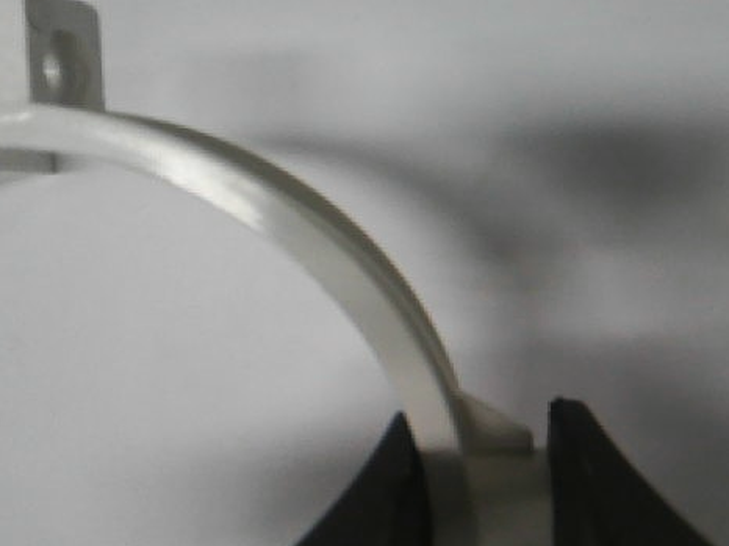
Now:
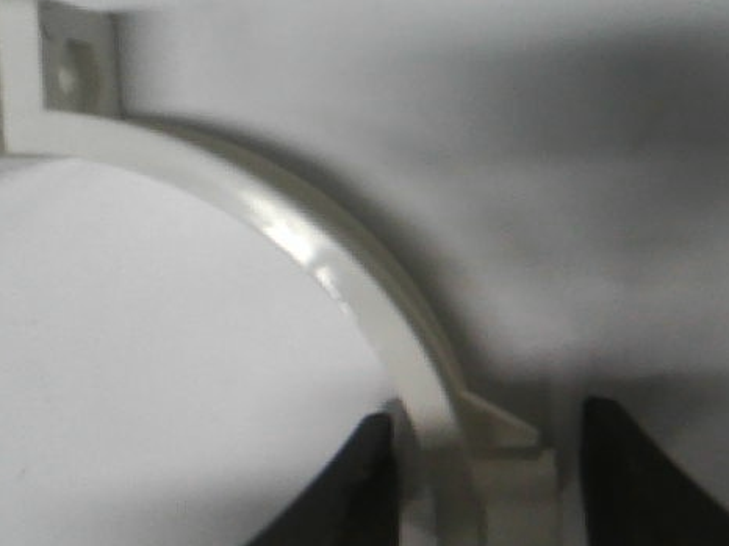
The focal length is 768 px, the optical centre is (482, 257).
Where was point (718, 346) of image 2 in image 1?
[539, 332]
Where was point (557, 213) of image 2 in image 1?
[422, 229]
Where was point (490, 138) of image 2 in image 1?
[374, 172]
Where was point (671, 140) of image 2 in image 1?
[507, 178]
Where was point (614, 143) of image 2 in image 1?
[465, 179]
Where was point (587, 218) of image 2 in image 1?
[444, 233]
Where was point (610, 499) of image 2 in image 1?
on the gripper
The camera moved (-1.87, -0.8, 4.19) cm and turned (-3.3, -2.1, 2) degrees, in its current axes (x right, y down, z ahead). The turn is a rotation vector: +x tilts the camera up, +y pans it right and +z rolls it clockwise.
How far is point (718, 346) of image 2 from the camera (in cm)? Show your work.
Same point in image 1: (539, 332)
Lens distortion: small
With the camera's turn undone = (539, 332) rotated by (3.3, 2.1, -2) degrees = (569, 285)
Parallax in x = 569 − 718 = -149 px
Pixels from centre = 569 − 482 = 87 px
Depth = (focal length × move right − pixels from centre × move ahead) / parallax = (768 × (-1.87) − 87 × 4.19) / (-149) = (-1436.16 − 364.53) / (-149) = -1800.69 / (-149) = 12.1 cm
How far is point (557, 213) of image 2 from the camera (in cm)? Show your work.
Same point in image 1: (422, 229)
Lens distortion: small
With the camera's turn undone = (422, 229) rotated by (3.3, 2.1, -2) degrees = (448, 186)
Parallax in x = 448 − 557 = -109 px
Pixels from centre = 448 − 482 = -34 px
Depth = (focal length × move right − pixels from centre × move ahead) / parallax = (768 × (-1.87) − (-34) × 4.19) / (-109) = (-1436.16 − (-142.46)) / (-109) = -1293.7 / (-109) = 11.9 cm
